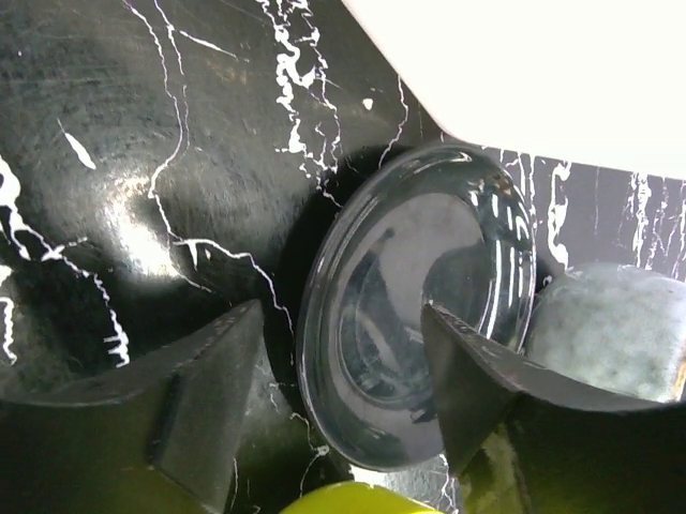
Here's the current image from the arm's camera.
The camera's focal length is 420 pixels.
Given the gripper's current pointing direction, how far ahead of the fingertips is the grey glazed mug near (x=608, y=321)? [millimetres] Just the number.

34

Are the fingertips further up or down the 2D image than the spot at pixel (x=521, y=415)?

up

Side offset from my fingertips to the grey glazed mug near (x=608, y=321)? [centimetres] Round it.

right: 14

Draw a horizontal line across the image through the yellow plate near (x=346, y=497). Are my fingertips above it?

yes

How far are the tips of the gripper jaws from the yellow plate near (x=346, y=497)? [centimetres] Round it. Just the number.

7

